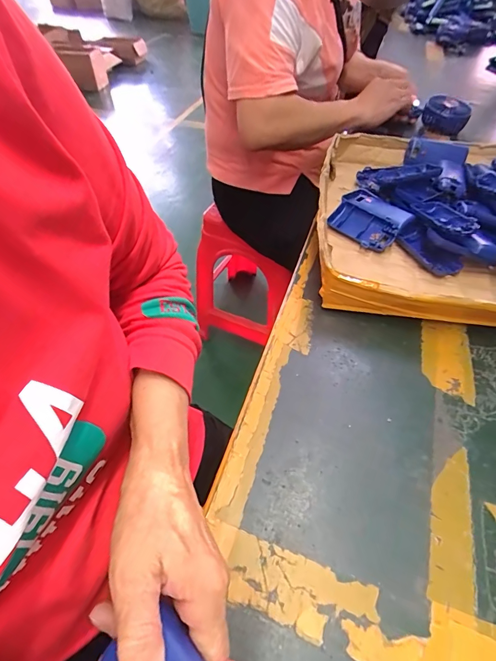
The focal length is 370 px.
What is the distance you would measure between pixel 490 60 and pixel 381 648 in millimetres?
1251

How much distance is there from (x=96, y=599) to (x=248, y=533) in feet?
0.411

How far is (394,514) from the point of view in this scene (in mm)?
298

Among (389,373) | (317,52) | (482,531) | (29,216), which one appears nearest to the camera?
(29,216)

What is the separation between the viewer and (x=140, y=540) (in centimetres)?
20.6

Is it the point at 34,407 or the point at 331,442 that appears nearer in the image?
the point at 34,407

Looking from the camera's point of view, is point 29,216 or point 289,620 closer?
point 29,216

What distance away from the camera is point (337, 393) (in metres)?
0.369

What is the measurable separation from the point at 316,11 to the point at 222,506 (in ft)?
2.387

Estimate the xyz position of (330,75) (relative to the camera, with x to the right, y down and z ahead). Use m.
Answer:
(0.167, -0.514, 0.756)

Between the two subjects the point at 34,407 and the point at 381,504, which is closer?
the point at 34,407

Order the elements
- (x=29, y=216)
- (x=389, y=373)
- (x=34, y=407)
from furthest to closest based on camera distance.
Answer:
(x=389, y=373) → (x=34, y=407) → (x=29, y=216)

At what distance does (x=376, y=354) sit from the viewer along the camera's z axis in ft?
1.315

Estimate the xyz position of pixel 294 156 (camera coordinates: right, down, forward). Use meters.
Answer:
(0.095, -0.354, 0.763)

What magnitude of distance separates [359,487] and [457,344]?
199mm

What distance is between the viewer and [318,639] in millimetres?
248

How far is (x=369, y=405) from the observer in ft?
1.174

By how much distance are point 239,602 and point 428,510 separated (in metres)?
0.162

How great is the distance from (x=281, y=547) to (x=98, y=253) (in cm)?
24.5

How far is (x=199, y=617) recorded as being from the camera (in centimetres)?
20.0

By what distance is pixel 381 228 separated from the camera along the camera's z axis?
49.2cm

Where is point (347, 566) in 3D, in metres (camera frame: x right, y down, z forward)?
(0.073, 0.173, 0.275)

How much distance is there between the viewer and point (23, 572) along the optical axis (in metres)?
0.243
